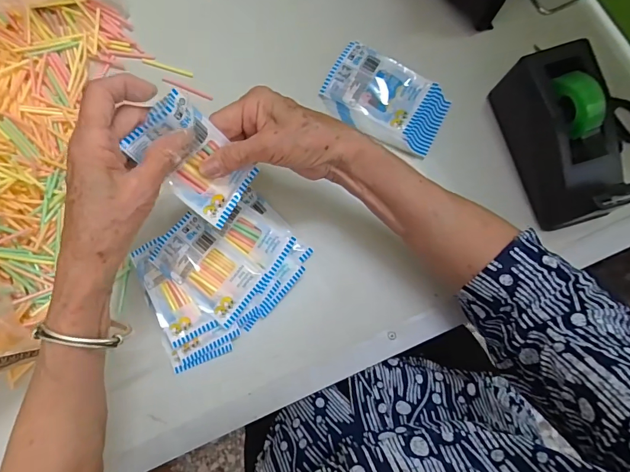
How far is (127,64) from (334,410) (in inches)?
17.43

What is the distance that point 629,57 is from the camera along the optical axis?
0.430 metres

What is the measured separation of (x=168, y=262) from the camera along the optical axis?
1.217 ft

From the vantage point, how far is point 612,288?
1072 mm

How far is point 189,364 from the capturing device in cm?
38.2

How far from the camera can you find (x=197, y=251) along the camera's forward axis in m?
0.374

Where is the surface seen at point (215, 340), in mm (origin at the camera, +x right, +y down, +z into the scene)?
(-97, 101, 375)

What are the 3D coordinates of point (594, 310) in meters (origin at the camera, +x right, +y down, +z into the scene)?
(0.189, 0.051, 0.291)

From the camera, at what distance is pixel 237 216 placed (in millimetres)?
383

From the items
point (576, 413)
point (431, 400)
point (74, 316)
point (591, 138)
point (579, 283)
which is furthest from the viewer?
point (431, 400)

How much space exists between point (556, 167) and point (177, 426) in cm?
42.4

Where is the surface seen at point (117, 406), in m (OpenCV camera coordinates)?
(-0.196, 0.169, 0.374)

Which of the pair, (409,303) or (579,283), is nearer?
(579,283)

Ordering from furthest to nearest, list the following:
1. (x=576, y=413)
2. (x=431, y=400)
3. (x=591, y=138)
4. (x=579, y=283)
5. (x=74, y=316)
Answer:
1. (x=431, y=400)
2. (x=591, y=138)
3. (x=579, y=283)
4. (x=576, y=413)
5. (x=74, y=316)

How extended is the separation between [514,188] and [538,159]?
0.046 m

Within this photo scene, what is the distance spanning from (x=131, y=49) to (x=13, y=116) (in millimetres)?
147

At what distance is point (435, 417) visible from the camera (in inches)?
15.28

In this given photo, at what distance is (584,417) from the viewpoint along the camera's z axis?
0.257 meters

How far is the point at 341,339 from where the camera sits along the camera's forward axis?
0.399 meters

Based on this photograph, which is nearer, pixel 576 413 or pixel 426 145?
pixel 576 413

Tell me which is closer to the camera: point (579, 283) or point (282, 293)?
point (579, 283)

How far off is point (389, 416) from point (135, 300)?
0.276m

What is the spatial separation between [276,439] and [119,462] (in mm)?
159
